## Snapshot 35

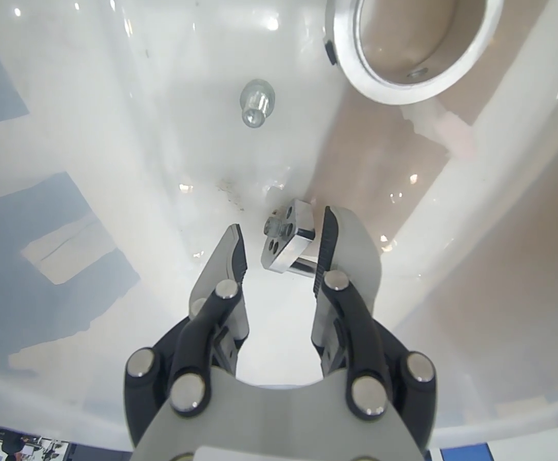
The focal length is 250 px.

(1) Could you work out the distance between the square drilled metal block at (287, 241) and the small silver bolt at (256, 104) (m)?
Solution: 0.060
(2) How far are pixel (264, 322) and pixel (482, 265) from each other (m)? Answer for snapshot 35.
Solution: 0.176
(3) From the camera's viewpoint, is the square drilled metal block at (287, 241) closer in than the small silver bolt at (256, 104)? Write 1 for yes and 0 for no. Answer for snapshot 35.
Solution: 0
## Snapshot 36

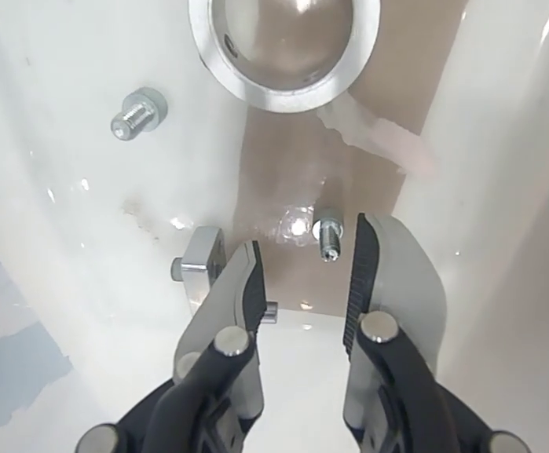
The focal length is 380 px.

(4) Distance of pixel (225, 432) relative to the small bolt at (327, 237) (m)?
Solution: 0.085
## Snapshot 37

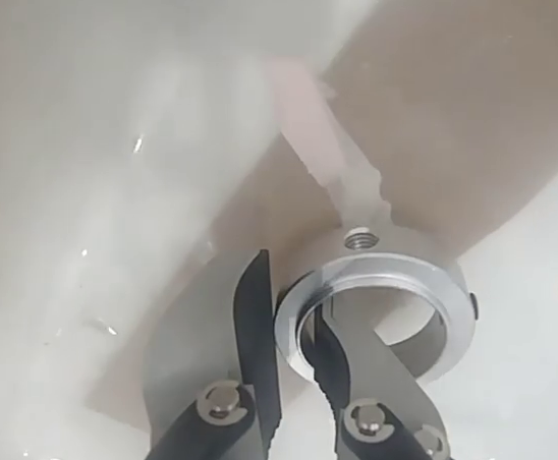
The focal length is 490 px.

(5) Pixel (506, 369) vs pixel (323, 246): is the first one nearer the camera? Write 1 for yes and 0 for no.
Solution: 0
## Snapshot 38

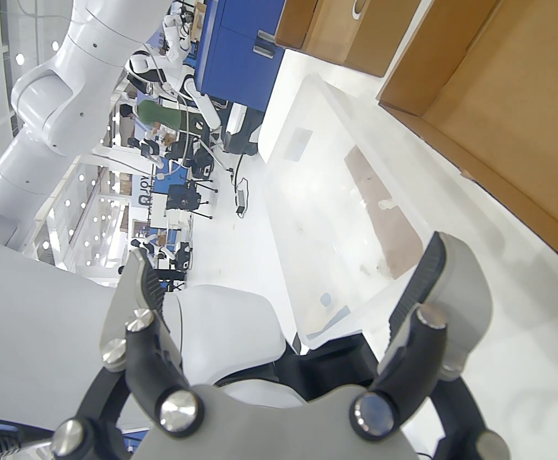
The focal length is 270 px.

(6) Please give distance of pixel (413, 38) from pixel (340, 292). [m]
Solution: 0.308
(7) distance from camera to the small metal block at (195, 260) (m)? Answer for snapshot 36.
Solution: 0.144
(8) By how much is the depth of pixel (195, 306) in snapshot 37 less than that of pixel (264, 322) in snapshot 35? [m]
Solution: 0.122
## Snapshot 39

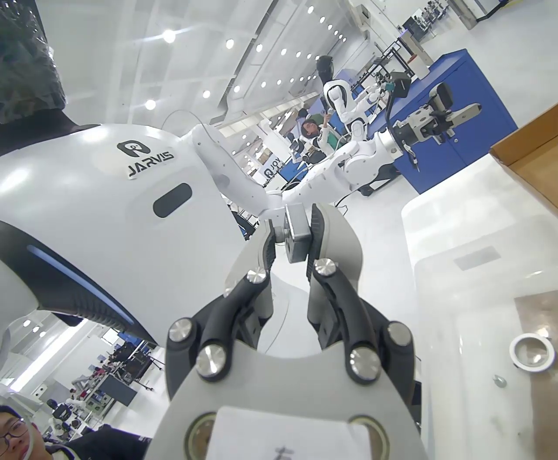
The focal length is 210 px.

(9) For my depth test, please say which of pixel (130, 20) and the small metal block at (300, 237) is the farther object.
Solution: pixel (130, 20)
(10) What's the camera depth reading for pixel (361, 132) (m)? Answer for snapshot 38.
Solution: 0.244
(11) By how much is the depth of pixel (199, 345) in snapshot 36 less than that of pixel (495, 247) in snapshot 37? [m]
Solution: 0.045
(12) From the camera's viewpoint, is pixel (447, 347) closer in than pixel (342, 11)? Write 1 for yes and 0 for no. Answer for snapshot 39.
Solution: 1
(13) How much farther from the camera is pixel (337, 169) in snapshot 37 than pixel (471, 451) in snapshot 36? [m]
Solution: 0.061
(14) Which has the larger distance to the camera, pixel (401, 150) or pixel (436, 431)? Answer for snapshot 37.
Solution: pixel (401, 150)
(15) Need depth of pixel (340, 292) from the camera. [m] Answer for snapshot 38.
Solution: 0.389
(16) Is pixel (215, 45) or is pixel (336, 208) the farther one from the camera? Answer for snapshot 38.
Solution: pixel (215, 45)
